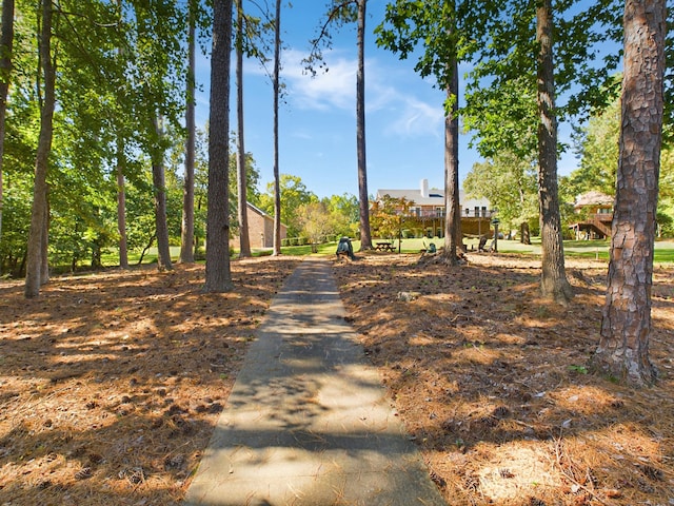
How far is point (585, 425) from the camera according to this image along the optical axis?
2240 mm

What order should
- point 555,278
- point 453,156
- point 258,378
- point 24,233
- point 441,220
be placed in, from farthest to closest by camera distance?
point 441,220
point 24,233
point 453,156
point 555,278
point 258,378

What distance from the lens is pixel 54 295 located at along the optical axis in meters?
7.43

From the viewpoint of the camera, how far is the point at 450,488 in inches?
76.2

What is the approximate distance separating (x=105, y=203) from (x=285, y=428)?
53.1 ft

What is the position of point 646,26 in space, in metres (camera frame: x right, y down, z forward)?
(2.68, -1.96, 2.62)

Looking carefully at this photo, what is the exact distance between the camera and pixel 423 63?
226 inches

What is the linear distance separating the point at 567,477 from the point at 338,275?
319 inches

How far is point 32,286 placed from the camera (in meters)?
7.06

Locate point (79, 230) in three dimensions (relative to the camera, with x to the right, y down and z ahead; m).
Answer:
(-15.12, -1.33, 17.72)

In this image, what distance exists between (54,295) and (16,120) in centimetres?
621

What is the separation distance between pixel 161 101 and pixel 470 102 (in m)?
8.12

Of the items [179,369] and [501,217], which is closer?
[179,369]

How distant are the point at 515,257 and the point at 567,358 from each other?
11288 mm

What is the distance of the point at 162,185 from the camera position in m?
11.9

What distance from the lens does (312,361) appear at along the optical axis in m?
3.90

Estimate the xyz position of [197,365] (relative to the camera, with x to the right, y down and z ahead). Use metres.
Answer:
(-1.70, 1.37, 3.69)

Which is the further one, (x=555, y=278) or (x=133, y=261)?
(x=133, y=261)

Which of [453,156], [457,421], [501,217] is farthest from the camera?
[501,217]

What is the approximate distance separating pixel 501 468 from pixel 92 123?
11783 mm

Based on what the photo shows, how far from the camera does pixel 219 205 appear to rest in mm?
6730

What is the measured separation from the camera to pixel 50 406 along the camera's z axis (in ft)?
9.30

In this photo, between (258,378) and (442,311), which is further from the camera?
(442,311)
